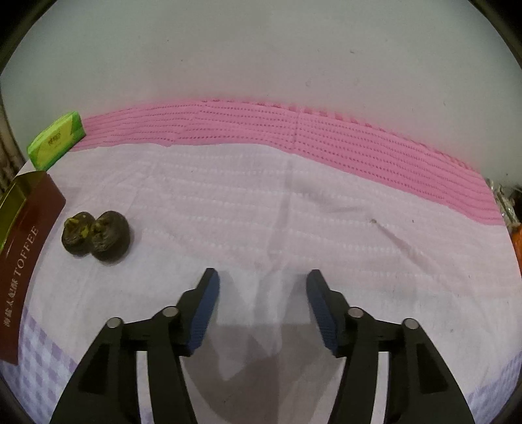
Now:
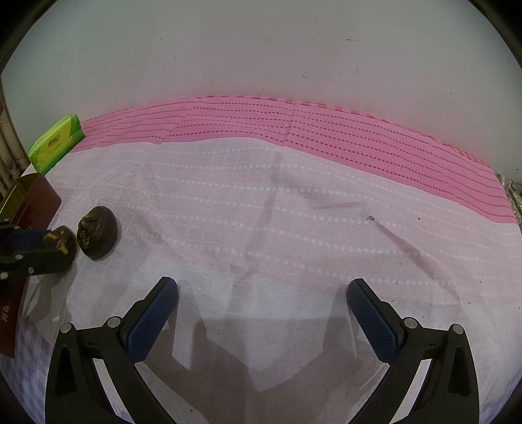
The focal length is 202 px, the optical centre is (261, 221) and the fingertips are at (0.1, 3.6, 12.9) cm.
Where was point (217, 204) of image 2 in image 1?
[236, 207]
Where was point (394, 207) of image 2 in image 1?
[392, 211]
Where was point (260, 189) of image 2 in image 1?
[275, 194]
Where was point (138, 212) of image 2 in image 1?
[156, 213]
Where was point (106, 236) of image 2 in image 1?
[121, 239]
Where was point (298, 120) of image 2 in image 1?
[302, 128]
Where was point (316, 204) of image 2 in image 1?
[326, 208]
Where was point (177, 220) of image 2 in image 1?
[198, 222]
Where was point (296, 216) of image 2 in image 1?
[309, 218]
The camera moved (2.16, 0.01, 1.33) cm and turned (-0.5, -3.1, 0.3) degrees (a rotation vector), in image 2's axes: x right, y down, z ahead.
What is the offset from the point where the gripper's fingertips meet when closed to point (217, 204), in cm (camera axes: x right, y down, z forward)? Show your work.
Match in image 1: (236, 207)
Lens distortion: small
Without the rotation = (236, 207) rotated by (0.5, 3.1, -0.3) degrees = (247, 205)
Parallax in x = 247 - 217 = 30 px
Pixels from centre = 247 - 261 = -14 px
Depth = (focal length × move right - pixels from centre × move ahead) / parallax = (202 × 2.16 - (-14) × 1.33) / 30 = (436.32 - (-18.62)) / 30 = 454.94 / 30 = 15.2 cm
Right of the camera = (x - centre x) × depth / focal length = (217 - 261) × 15.2 / 202 = -3.3 cm
Down from the camera = (y - centre y) × depth / focal length = (204 - 221) × 15.2 / 202 = -1.3 cm
From the fingertips = (right, down, depth) - fingertips = (-3.3, -1.3, 15.2) - (0.1, 3.6, 12.9) = (-3.4, -4.9, 2.3) cm
Between the fingers? no
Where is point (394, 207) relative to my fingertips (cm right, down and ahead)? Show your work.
Match in image 1: (392, 211)
Lens distortion: too large to triangulate
Depth by eye ≈ 15.0 cm
Right of the camera ≈ 11.8 cm
Down from the camera ≈ -1.2 cm
From the fingertips = (right, down, depth) - fingertips = (11.8, -1.2, 15.0) - (0.1, 3.6, 12.9) = (11.7, -4.8, 2.1) cm
Between the fingers? no
